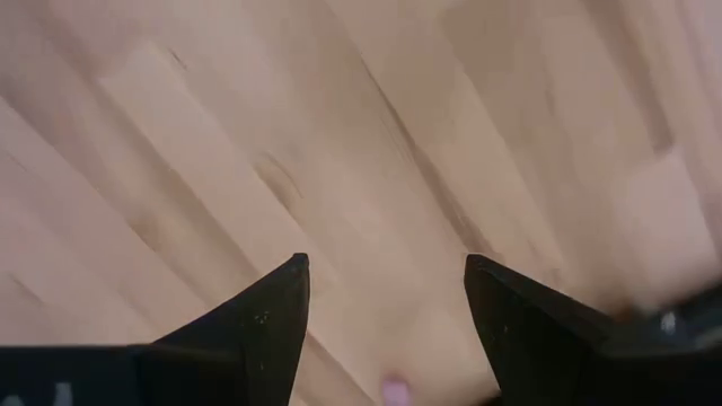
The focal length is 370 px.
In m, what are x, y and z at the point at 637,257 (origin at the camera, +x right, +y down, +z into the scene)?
(0.203, 0.039, 0.264)

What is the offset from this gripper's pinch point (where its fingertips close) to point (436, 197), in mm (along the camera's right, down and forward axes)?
(40, -23, 133)

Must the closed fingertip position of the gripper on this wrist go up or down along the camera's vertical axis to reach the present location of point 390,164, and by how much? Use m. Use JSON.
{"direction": "up", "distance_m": 0.044}

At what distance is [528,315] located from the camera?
0.243 ft

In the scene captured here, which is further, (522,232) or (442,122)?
(522,232)

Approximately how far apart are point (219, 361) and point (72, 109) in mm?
236

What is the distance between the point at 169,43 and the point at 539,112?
8.73 inches

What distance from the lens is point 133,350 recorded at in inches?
1.39

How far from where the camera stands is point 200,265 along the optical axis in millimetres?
254

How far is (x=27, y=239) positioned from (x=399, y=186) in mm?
250

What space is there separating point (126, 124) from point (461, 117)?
203 millimetres

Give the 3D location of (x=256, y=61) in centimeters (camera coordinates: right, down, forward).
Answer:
(-5.9, -8.2, 21.0)

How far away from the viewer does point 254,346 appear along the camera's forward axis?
0.206 ft

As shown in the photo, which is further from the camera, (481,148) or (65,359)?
(481,148)

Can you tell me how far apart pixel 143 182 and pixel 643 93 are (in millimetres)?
317

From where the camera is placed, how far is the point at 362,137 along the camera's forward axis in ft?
0.74

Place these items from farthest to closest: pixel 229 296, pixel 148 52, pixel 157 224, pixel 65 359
pixel 229 296 → pixel 157 224 → pixel 148 52 → pixel 65 359

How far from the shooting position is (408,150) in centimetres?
23.1

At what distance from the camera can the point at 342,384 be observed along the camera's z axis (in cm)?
29.5

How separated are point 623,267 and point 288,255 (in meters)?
0.24

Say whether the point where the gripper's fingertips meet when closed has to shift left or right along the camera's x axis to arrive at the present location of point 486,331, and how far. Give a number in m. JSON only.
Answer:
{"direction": "right", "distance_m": 0.022}

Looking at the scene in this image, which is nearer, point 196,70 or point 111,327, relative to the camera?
point 196,70

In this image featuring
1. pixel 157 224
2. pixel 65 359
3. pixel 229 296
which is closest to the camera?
pixel 65 359

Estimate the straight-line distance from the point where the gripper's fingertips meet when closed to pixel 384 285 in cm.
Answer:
16.1

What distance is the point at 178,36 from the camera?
0.20m

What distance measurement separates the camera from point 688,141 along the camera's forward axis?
0.772 ft

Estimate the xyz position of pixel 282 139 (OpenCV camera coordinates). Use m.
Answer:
(-0.047, -0.040, 0.226)
